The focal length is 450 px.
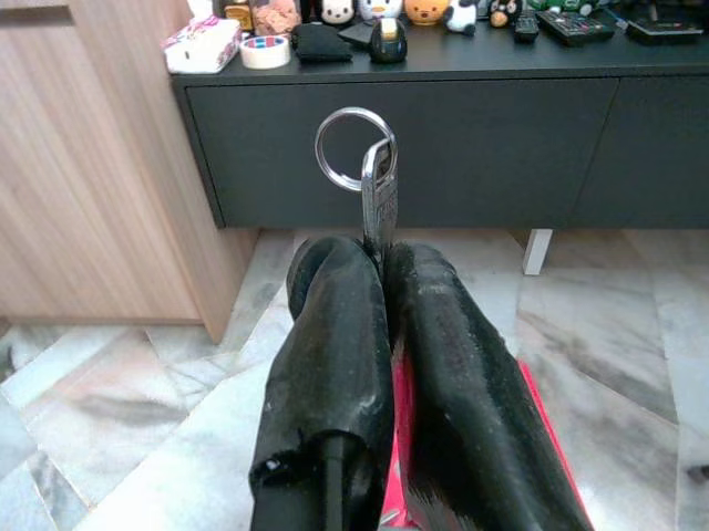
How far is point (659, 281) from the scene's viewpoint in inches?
43.86

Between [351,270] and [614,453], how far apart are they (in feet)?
3.111

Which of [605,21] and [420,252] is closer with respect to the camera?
[420,252]

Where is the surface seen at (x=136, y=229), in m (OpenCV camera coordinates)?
(-0.393, -0.048, 0.830)

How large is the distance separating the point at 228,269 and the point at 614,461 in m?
0.888

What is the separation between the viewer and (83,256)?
2.905 feet

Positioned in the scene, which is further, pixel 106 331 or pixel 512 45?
pixel 106 331

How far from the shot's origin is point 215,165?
92.0 centimetres

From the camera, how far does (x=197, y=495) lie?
2.595 ft

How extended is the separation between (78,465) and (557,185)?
1076mm

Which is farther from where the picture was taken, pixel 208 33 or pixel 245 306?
pixel 245 306

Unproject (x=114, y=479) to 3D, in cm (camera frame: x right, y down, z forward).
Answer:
(-43.0, 41.2, 82.0)

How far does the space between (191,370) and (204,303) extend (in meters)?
0.161

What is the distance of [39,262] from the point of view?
0.906m

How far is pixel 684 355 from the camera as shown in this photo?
946 millimetres

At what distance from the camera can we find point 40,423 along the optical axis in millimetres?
913

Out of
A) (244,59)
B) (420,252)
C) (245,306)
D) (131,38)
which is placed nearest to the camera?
(420,252)

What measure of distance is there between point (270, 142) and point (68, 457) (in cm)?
72.1

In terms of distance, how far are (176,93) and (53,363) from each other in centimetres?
68.2

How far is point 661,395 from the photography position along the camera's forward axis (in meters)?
0.882

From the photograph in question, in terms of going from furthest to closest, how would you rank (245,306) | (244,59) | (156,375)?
1. (245,306)
2. (156,375)
3. (244,59)

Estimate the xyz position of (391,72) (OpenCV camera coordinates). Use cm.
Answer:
(7.4, -32.3, 78.8)

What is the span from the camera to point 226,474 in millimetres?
816
